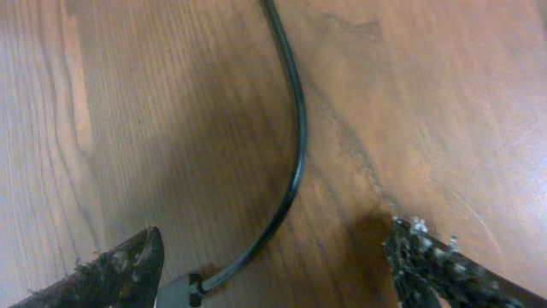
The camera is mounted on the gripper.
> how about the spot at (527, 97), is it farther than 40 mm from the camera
yes
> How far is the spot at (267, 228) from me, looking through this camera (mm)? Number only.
119
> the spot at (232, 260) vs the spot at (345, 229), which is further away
spot at (232, 260)
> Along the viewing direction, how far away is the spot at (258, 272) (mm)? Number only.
123
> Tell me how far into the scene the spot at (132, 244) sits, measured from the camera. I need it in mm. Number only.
84
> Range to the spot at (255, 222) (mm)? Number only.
124
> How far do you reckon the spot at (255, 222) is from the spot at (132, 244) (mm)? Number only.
53
